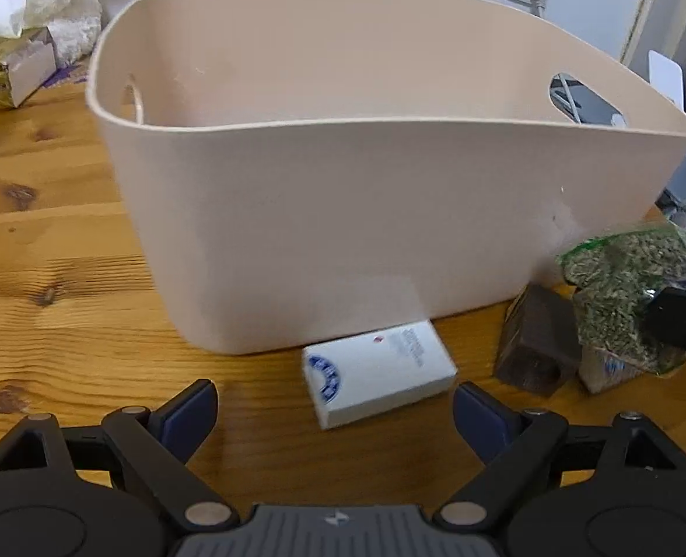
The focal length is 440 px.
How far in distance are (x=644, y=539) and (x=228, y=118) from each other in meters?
0.312

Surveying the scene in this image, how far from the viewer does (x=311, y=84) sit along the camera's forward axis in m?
0.290

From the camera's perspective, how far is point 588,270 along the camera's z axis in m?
0.151

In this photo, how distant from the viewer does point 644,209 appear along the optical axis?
19.6 cm

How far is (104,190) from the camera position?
252mm

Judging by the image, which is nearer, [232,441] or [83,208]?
[232,441]

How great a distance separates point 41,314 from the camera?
0.183 m

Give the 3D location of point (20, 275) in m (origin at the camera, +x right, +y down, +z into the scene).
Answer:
(-0.183, -0.002, 0.197)

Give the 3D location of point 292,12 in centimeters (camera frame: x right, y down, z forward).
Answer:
(-3.3, -17.6, 24.7)

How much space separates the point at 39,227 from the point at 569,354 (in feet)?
0.985

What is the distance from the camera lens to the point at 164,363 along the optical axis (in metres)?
0.179

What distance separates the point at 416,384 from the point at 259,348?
0.067 m

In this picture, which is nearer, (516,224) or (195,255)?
(195,255)

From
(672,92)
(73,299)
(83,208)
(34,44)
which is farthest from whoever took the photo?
(672,92)

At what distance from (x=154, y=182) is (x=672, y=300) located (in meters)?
0.158

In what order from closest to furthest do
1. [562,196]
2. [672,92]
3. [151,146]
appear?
1. [151,146]
2. [562,196]
3. [672,92]

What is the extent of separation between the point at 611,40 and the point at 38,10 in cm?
91.4

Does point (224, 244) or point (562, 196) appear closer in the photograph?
point (224, 244)

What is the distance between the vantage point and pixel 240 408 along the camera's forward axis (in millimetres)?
170

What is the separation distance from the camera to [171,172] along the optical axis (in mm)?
100

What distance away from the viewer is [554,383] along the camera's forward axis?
0.584ft

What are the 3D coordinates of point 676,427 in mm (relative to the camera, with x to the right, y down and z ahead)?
(188, 83, 180)

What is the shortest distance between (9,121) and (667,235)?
0.499 metres
